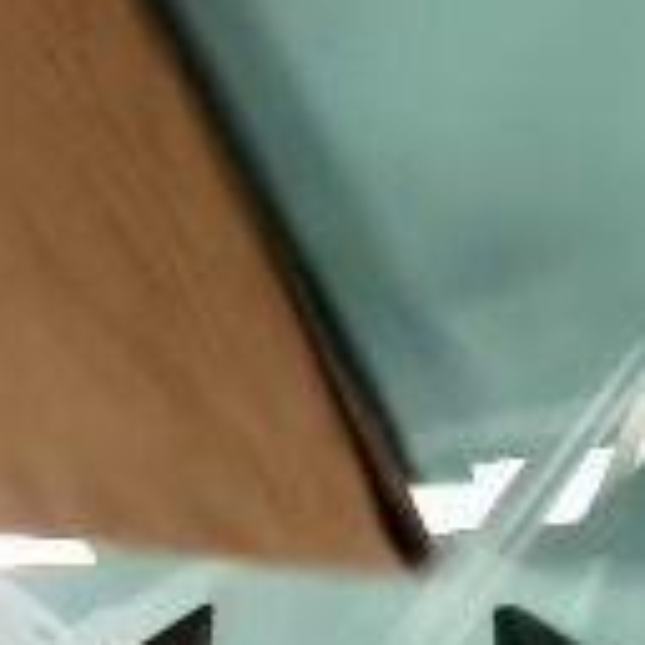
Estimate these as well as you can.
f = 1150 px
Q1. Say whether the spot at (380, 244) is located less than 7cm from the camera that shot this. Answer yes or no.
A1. No

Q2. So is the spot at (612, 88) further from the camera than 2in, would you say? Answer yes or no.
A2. Yes

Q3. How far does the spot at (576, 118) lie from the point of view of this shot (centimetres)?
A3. 13.3cm

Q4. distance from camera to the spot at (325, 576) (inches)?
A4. 8.7in

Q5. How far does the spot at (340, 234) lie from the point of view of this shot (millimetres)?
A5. 166mm

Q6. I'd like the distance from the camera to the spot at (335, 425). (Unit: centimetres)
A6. 19.2cm

